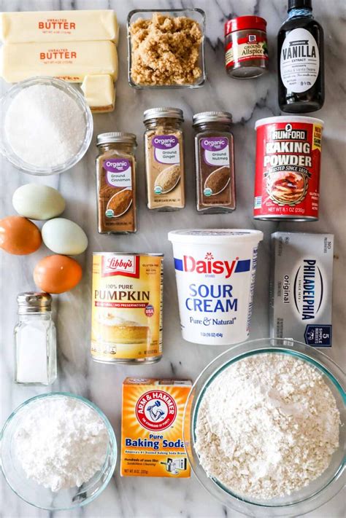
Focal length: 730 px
Question: Could you tell me the width of the philadelphia cream cheese box near (302, 287) in millimeters?
Answer: 63

Question: how long is the ground nutmeg jar near (214, 162) actually, not in the image
I need it in millimeters.
Answer: 106

Question: the ground nutmeg jar near (214, 162), width
I need it in millimeters.
Answer: 40

Question: Can you estimate how wide the libby's pumpkin can near (126, 307) actually is in millimeters?
Answer: 70

Question: Sanity check: how long is the philadelphia cream cheese box near (302, 287) really in millimeters?
Answer: 113

Question: Can I get the width of the yellow box near (153, 428) in millimeters?
Answer: 63

Question: What's the camera's distance to the yellow box near (153, 428) in millimeters?
Answer: 766

Question: the depth at the ground nutmeg jar near (214, 162) in millimeters?
Answer: 763

